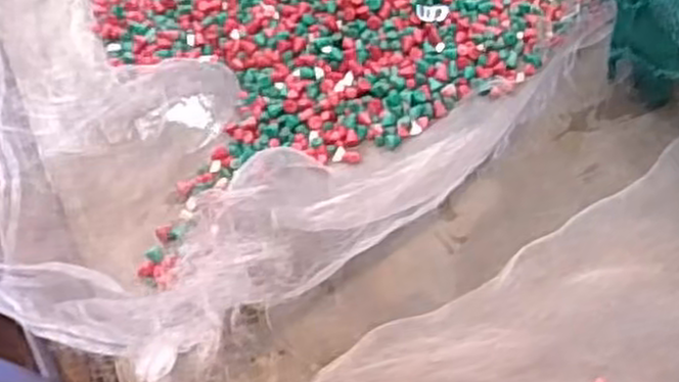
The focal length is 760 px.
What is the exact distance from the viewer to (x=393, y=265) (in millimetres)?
707

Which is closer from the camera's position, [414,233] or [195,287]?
[195,287]

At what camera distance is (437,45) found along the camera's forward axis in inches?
31.64

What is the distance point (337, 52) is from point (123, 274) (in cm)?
30.1

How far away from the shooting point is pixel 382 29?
0.825 metres

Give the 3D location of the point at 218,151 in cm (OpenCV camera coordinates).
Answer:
(-11.9, -4.3, 82.9)

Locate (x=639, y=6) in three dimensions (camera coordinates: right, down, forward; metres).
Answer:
(0.256, -0.158, 0.609)

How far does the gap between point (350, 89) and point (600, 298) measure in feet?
1.119

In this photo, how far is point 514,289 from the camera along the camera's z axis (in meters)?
0.647

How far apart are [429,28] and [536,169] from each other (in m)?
0.208

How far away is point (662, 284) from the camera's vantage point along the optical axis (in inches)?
24.81

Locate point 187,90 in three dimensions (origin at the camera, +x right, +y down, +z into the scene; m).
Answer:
(-0.158, -0.111, 0.868)

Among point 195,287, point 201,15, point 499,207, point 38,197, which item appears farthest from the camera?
point 201,15

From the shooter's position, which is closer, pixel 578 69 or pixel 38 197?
pixel 578 69

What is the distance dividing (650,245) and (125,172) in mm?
533

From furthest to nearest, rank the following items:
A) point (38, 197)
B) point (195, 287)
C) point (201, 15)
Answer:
point (201, 15) > point (38, 197) > point (195, 287)

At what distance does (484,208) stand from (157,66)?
15.98 inches

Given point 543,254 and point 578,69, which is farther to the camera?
point 578,69

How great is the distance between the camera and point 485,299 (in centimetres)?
64.7

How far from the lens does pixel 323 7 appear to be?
855 mm

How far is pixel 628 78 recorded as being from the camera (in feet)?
2.383

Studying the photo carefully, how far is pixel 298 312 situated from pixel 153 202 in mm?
210

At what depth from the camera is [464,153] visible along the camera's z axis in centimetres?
68.5
